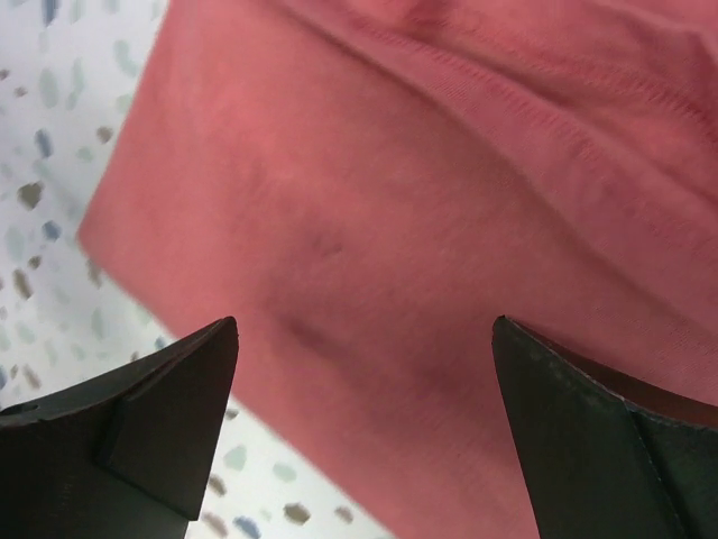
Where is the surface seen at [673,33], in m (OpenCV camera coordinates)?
(0.076, -0.060, 0.108)

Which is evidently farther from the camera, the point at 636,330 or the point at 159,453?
the point at 636,330

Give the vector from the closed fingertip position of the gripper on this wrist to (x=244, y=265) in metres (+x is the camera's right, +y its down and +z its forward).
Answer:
(-0.049, -0.022, 0.029)

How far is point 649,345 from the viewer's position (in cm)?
12.8

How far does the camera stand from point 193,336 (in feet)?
0.409

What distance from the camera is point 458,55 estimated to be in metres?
0.129

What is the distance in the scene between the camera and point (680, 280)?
119 millimetres

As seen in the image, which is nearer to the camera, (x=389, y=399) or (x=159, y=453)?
(x=159, y=453)

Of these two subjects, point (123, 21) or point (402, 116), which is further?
point (123, 21)

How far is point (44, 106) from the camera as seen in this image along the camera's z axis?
0.241m

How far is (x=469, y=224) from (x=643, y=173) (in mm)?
49

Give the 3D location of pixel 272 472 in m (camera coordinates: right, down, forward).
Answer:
(-0.051, 0.104, 0.234)

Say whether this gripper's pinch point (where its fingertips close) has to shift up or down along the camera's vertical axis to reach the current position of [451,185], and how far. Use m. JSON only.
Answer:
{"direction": "up", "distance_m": 0.047}

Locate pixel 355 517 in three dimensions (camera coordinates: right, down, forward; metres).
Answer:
(-0.006, 0.119, 0.218)

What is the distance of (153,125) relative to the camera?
187 millimetres

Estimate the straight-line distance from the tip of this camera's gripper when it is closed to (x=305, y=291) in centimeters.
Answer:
3.2

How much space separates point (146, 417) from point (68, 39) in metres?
0.226

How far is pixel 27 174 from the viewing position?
26.2 cm

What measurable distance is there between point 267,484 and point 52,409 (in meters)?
0.188

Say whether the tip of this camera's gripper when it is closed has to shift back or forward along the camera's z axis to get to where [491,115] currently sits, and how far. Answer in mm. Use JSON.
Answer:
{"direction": "back", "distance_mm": 22}

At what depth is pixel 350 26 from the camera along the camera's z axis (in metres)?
0.137

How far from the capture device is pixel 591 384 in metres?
0.088

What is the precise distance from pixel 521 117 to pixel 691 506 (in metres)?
0.100

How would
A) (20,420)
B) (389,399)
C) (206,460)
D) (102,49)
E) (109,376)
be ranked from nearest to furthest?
(20,420) < (109,376) < (206,460) < (389,399) < (102,49)

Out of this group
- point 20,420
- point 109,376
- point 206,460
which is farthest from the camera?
point 206,460

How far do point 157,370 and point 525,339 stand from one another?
0.094 meters

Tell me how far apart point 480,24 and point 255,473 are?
0.766 ft
